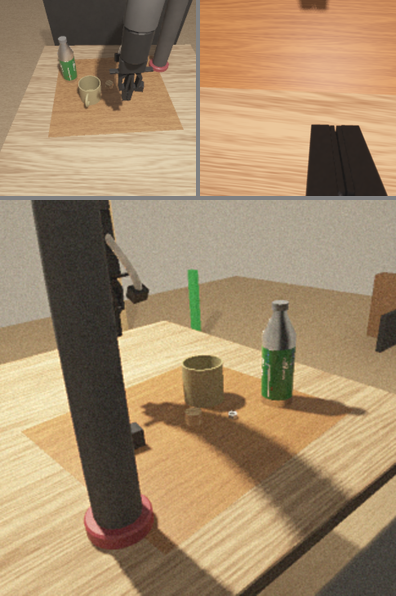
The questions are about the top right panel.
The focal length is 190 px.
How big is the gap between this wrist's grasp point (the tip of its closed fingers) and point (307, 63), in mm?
142

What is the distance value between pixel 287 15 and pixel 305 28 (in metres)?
0.024

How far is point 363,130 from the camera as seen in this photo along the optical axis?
0.272 metres

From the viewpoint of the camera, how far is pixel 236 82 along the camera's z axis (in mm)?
250

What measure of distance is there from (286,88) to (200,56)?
11.0 cm

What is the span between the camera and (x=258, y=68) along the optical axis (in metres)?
0.238

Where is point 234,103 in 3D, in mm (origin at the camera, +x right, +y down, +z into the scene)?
(-87, 8, 266)

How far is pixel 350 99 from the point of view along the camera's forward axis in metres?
0.250

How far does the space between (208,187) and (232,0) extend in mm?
325

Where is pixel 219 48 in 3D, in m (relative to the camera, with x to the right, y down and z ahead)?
(-0.093, -0.059, 0.229)

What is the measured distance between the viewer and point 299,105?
0.259m

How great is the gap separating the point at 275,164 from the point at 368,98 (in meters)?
0.186

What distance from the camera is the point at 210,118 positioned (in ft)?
0.924

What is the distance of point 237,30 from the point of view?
0.218 m

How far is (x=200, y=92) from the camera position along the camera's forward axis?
0.262 metres

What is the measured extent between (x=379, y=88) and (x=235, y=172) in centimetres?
27.2

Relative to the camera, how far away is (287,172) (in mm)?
326

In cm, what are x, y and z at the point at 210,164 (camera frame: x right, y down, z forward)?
(-14.7, 11.2, 32.9)

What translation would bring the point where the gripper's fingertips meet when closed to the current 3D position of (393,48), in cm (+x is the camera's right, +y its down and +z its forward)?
(8.9, -7.8, 11.0)

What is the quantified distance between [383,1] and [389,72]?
7.9cm
